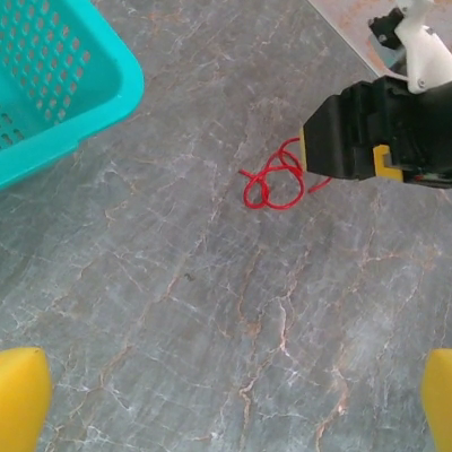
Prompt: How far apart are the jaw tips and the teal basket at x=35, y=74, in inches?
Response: 11.2 in

